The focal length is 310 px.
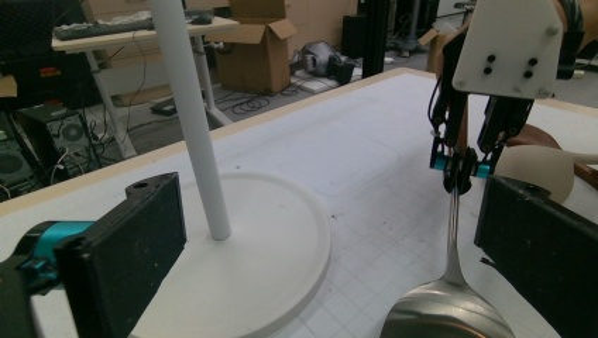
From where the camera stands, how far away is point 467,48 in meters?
0.18

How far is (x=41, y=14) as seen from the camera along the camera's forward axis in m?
2.06

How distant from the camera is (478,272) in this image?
0.26m

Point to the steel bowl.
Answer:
(449, 314)

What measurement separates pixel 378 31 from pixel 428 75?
2.745 feet

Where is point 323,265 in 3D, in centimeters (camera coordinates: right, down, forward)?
(2.0, 8.2, 25.7)

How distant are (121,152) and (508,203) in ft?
6.07

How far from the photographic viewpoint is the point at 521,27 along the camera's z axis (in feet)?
0.56

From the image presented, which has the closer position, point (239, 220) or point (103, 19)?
point (239, 220)

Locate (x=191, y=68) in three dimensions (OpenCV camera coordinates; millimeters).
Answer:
(-71, -66, 201)

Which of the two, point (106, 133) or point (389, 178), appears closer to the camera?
point (389, 178)

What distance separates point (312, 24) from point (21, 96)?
2505mm

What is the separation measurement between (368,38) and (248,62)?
3.779 feet

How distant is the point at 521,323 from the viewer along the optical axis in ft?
0.72

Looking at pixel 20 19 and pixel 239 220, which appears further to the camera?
pixel 20 19

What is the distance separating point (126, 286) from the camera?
6.2 cm

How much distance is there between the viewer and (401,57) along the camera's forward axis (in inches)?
129.98

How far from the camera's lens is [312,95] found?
241.5cm
